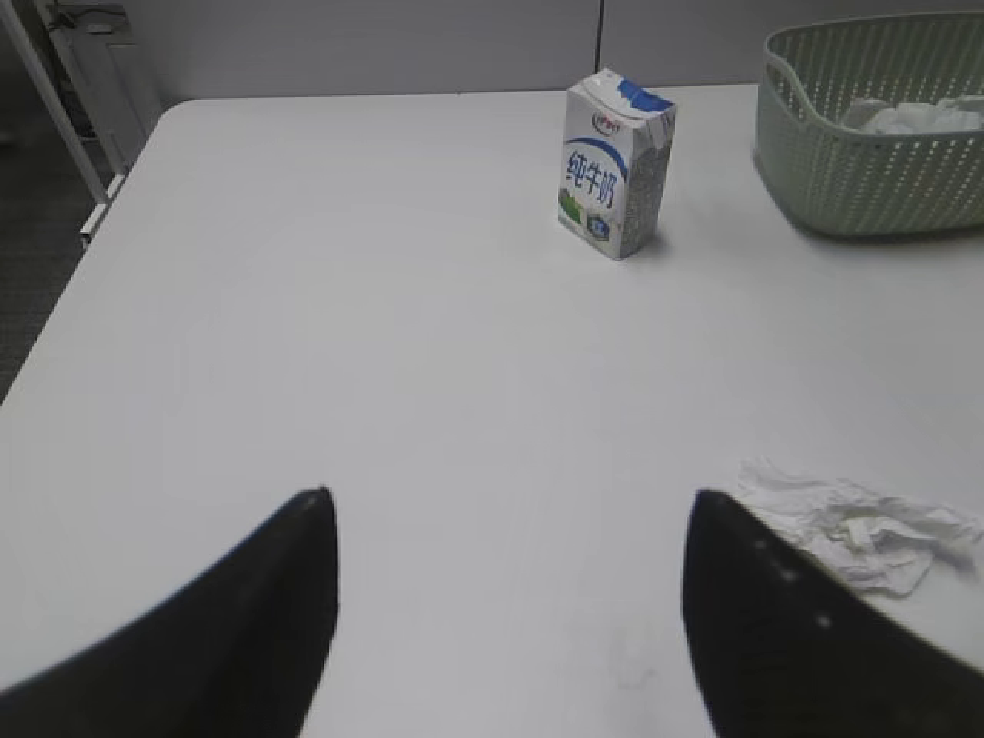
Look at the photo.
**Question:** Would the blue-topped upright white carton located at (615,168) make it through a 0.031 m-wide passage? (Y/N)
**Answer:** N

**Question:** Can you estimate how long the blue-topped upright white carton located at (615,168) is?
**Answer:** 0.114 m

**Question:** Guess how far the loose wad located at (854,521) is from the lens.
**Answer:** 0.365 m

